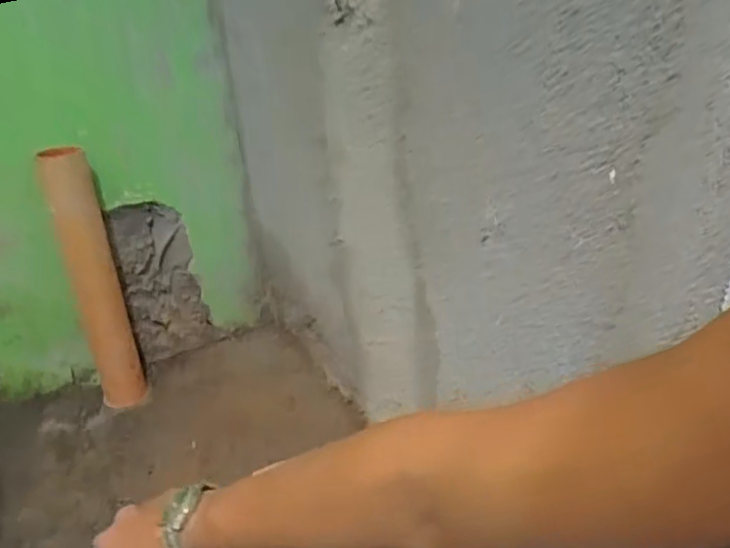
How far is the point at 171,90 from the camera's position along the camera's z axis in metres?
0.844

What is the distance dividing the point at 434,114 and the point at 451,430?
26.4 centimetres

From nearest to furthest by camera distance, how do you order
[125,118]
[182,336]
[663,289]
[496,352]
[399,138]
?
1. [663,289]
2. [496,352]
3. [399,138]
4. [125,118]
5. [182,336]

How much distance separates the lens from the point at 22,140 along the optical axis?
0.800 meters

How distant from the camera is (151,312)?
97.3cm

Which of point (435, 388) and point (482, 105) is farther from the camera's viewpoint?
point (435, 388)

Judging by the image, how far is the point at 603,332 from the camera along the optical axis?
403 mm

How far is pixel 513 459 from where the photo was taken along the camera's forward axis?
0.285m

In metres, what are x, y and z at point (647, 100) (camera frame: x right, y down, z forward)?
(0.149, -0.091, 0.326)

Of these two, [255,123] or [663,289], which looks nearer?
[663,289]

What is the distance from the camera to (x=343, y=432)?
2.859ft

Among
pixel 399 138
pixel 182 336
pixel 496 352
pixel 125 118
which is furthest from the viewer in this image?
pixel 182 336

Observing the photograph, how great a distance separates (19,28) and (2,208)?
225mm

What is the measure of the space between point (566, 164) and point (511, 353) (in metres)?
0.169

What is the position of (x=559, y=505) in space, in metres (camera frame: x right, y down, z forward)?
(0.081, 0.096, 0.260)

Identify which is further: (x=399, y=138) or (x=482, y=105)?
(x=399, y=138)

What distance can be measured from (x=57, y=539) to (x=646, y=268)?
69.6 cm

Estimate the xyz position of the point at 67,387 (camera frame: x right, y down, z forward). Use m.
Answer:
(-0.438, 0.168, 0.957)

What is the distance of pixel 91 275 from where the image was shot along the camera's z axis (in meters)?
0.862

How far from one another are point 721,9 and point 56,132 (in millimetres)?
765

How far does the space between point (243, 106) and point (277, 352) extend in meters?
0.397

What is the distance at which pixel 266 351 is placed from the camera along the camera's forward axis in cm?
103.9

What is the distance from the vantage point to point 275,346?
1.035 meters
